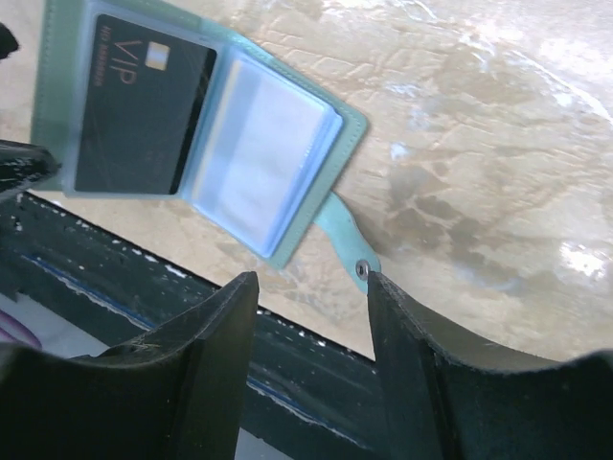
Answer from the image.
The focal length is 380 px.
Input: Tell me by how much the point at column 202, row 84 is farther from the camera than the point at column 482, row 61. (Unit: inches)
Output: Roughly 1.7 inches farther from the camera.
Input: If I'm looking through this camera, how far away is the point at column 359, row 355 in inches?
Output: About 9.0 inches from the camera.
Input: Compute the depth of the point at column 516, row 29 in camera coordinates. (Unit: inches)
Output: Close to 5.6 inches.
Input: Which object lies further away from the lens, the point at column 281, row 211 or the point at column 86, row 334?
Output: That's the point at column 86, row 334.
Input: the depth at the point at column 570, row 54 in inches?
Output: I'd estimate 5.5 inches.
